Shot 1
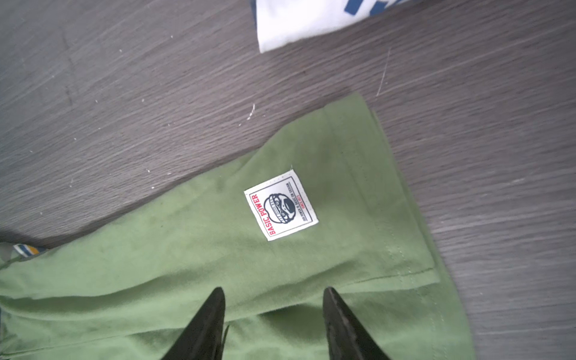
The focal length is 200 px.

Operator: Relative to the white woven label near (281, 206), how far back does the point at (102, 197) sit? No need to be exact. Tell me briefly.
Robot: Approximately 5 centimeters.
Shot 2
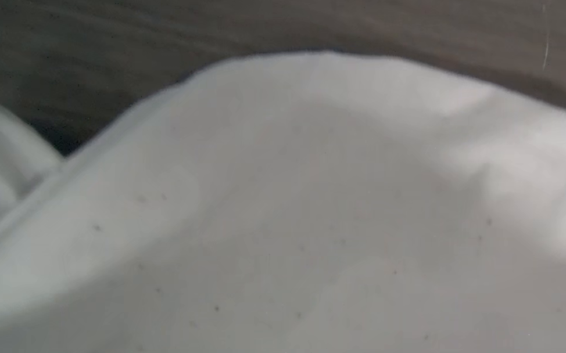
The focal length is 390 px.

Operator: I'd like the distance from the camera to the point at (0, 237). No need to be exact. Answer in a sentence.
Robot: It's roughly 15 centimeters from the lens.
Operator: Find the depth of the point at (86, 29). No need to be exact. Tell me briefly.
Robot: Approximately 19 centimeters.
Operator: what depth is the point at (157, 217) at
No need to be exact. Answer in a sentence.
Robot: The camera is 16 centimeters from the point at (157, 217).
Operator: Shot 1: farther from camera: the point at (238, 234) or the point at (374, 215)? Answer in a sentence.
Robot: The point at (238, 234) is the farther one.
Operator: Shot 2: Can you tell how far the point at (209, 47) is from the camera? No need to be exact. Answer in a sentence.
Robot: The depth is 19 centimeters.
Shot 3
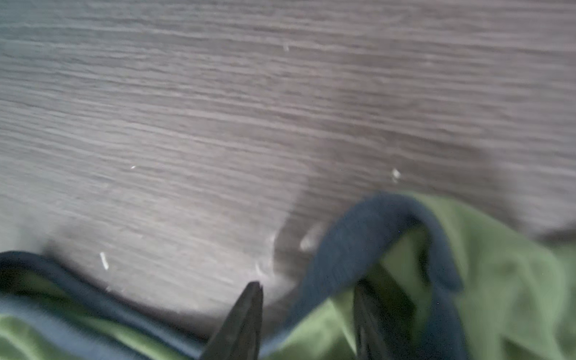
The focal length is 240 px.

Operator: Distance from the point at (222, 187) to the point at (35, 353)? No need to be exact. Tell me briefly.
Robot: approx 15 centimeters
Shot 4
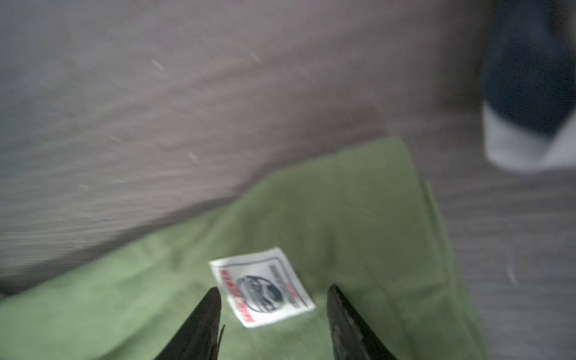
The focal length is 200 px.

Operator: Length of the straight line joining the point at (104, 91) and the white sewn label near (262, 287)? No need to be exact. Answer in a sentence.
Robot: My estimate is 13 centimeters.
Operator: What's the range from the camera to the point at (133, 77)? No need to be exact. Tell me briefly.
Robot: Depth: 11 centimeters.
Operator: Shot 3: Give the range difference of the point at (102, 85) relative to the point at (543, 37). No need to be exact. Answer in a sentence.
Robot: It's 5 centimeters farther away.
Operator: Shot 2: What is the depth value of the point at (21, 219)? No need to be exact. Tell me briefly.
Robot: 15 centimeters.
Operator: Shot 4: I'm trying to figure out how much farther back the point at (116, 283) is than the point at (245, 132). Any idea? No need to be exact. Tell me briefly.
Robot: 3 centimeters more distance.
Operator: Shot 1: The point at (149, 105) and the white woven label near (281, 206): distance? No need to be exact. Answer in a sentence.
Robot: It's about 14 centimeters.
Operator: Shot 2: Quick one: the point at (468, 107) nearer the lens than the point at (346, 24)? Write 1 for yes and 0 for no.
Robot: 1
